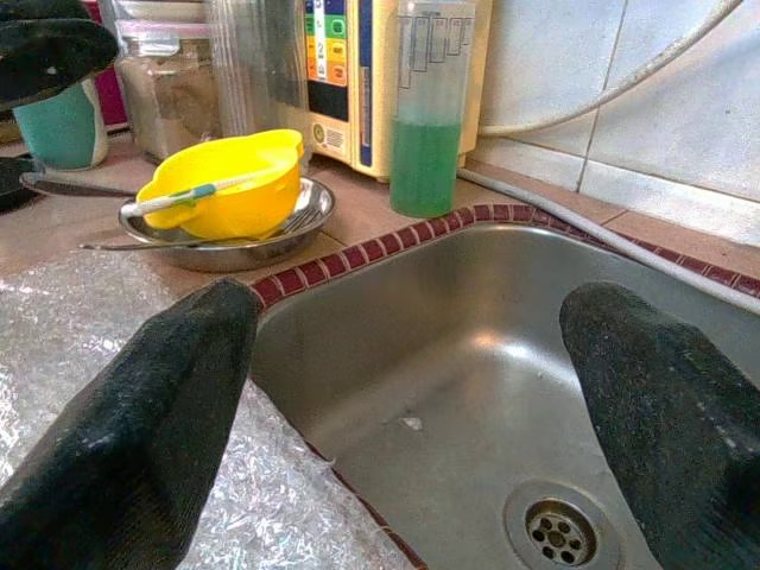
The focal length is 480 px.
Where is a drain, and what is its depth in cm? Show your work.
Position in the image: (558, 529)
Edges: (505, 525), (610, 525)
Apparent size = 610 - 505 = 105 px
Physical size ~ 7.6 cm
Depth = focal length * physical size / apparent size = 480 * 7.6 / 105 = 34.7 cm
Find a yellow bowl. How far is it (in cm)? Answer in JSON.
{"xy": [249, 208], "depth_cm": 33.0}
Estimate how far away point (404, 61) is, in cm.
37.4
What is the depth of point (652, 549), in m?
0.072
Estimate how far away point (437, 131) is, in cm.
38.9
